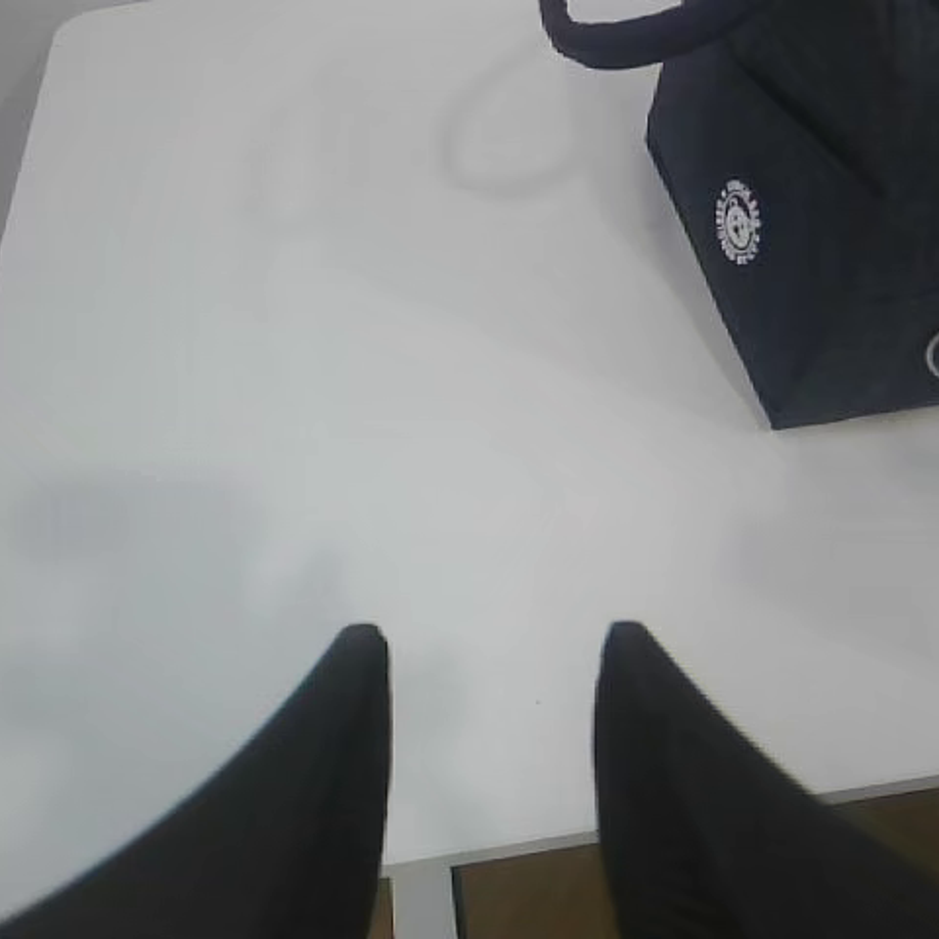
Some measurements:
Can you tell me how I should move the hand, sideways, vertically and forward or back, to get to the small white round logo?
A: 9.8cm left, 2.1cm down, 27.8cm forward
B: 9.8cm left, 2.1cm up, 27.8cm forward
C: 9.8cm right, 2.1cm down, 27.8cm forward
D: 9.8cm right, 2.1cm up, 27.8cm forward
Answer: D
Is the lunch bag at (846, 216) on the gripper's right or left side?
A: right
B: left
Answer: A
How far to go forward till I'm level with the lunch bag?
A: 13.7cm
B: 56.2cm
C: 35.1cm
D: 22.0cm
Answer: D
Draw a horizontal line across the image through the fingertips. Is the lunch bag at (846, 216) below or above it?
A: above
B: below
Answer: A
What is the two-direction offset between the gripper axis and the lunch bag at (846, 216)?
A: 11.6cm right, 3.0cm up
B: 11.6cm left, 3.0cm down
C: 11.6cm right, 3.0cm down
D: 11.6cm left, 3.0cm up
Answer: A
